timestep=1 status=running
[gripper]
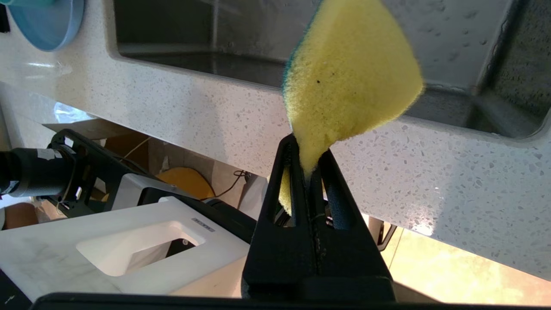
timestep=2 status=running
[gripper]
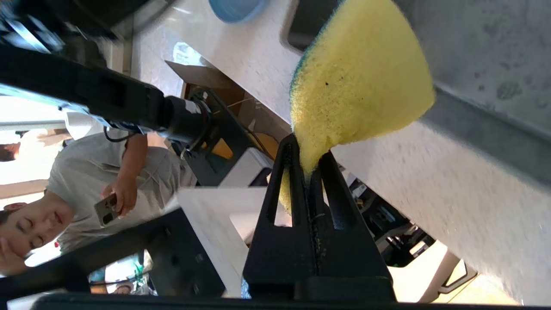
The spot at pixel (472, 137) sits 282 millimeters from the camera.
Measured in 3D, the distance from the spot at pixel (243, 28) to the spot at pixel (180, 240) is 395 millimeters.
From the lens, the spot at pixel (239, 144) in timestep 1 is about 344 millimeters away.
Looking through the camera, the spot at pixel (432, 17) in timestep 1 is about 397 millimeters away.
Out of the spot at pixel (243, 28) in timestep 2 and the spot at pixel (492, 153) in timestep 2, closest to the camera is the spot at pixel (492, 153) in timestep 2.
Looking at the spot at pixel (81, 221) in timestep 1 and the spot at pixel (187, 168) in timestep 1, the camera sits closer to the spot at pixel (81, 221) in timestep 1.
